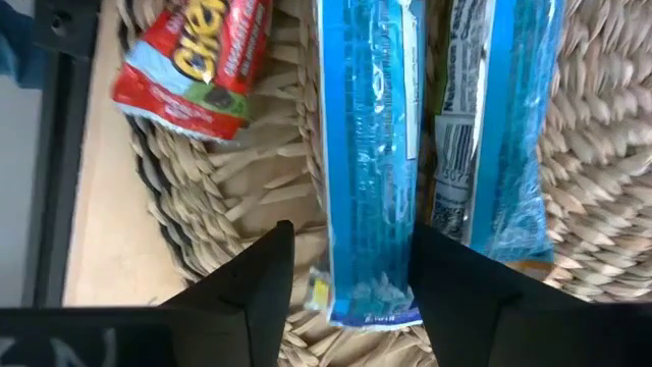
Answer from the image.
<question>how far away is the blue-wrapped bar near (368, 143) from the camera in this shot
Round it.</question>
<answer>0.08 meters</answer>
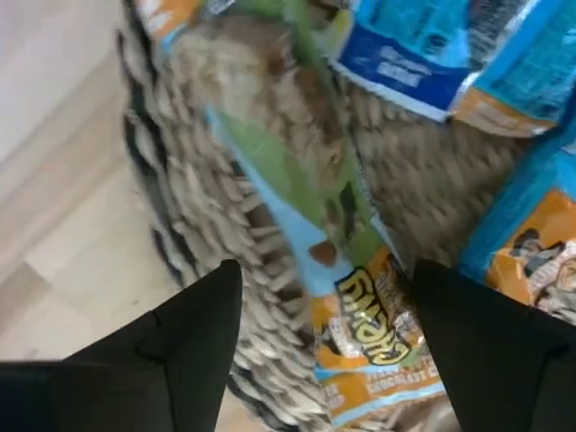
<question>how far away is the surface at (360, 213) from the camera in this shot
Round it.</question>
<answer>0.10 meters</answer>
